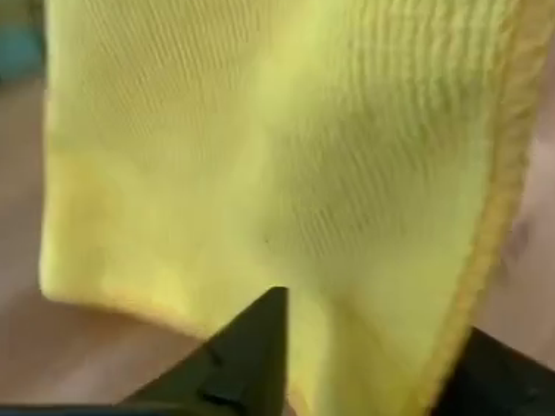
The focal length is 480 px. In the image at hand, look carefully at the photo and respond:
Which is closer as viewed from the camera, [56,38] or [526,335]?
[56,38]

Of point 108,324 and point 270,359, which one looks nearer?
point 270,359

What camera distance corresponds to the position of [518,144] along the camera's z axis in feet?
0.217

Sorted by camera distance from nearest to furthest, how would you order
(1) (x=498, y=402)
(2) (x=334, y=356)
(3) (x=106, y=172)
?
(1) (x=498, y=402)
(2) (x=334, y=356)
(3) (x=106, y=172)

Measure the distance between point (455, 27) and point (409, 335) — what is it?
4.9 centimetres

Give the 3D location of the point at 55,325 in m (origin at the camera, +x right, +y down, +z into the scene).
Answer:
(-0.090, 0.048, 0.195)

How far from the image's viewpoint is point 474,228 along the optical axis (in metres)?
0.069

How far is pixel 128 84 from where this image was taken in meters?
0.137

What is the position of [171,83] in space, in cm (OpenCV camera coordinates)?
(-2.9, -3.4, 13.3)

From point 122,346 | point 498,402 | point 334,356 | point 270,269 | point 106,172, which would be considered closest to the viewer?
point 498,402

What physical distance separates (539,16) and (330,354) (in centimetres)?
7.7

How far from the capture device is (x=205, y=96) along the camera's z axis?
5.17 inches

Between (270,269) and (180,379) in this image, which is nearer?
(180,379)

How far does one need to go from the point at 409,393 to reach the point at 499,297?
0.162 m

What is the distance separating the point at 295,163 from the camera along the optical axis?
107mm

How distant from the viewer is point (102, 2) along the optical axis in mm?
126

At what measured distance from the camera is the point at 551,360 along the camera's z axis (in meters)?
0.200

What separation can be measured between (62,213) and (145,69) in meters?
0.064

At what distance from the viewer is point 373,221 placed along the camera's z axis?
9.1 cm

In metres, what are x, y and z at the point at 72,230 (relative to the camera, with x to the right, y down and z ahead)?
(-0.071, 0.008, 0.169)

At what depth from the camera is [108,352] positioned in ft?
0.625

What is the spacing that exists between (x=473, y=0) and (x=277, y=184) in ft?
0.206

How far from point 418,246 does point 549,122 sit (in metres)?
0.260
